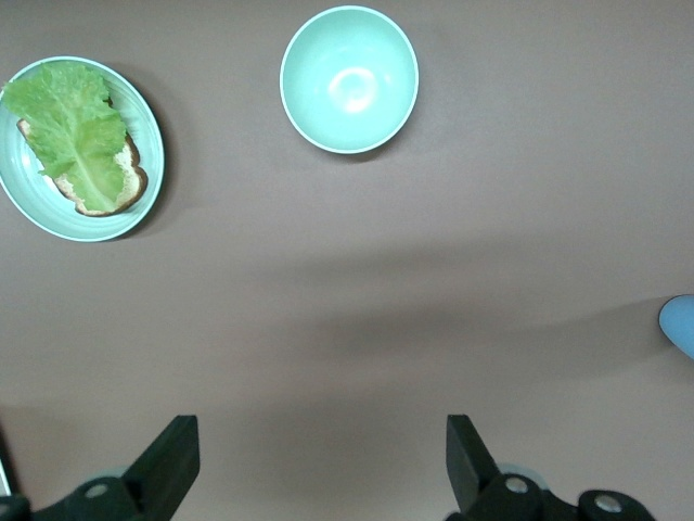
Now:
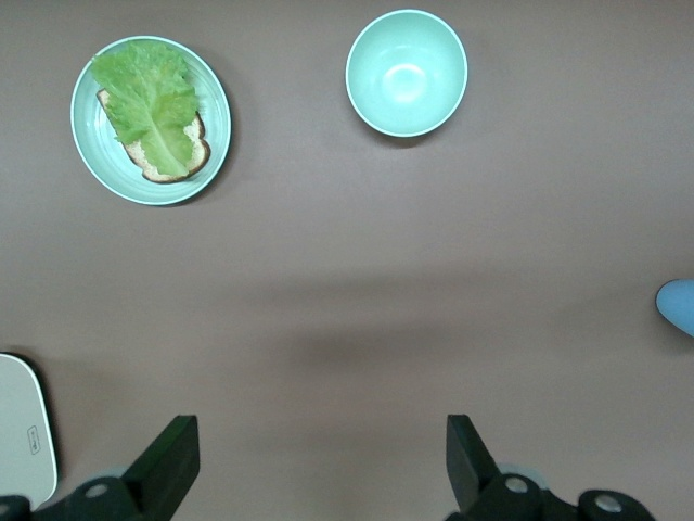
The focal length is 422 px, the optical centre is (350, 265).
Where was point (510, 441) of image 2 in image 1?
hidden
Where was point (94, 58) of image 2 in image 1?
[7, 85]
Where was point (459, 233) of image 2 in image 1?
[428, 254]
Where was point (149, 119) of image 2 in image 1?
[72, 150]
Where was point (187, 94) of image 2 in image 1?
[112, 119]
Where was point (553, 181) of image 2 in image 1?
[532, 190]
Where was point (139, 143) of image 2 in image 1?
[66, 176]
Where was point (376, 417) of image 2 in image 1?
[351, 456]
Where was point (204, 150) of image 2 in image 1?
[139, 178]
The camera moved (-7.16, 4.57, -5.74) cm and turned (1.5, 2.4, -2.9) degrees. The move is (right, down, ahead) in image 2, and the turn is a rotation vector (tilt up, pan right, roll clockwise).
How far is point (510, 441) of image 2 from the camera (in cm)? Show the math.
In image 1: hidden, so can't triangulate
Depth by eye: about 58.9 cm
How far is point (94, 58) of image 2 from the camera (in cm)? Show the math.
In image 1: (7, 85)
Lens distortion: small
With the camera's turn undone = (7, 85) rotated by (-1.5, -2.4, 2.9) degrees = (-9, 74)
Parallax in x = -9 - 94 = -103 px
Pixels from centre = -9 - 350 = -359 px
Depth = (focal length * move right - pixels from centre * move ahead) / parallax = (422 * (-7.16) - (-359) * (-5.74)) / (-103) = (-3021.52 - 2060.66) / (-103) = -5082.18 / (-103) = 49.3 cm
